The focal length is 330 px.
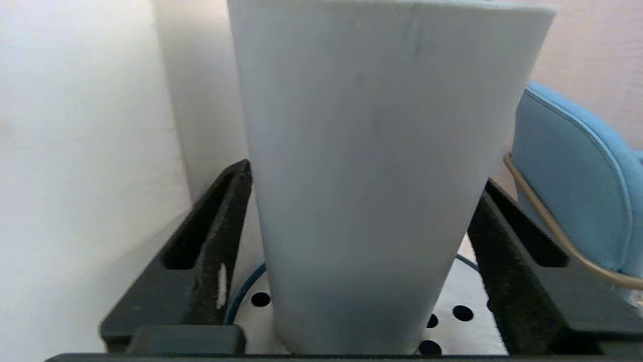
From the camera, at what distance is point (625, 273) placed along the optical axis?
1.831 feet

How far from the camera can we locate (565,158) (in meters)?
0.64

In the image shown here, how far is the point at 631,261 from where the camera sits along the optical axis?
0.54m

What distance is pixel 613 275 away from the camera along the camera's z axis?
22.12 inches

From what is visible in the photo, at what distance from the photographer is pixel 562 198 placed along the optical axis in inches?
26.19

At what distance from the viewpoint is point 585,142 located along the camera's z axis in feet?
1.89

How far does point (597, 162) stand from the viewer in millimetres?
555

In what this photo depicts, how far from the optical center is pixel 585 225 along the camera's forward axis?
0.60m

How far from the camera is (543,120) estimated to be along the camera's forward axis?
705 millimetres
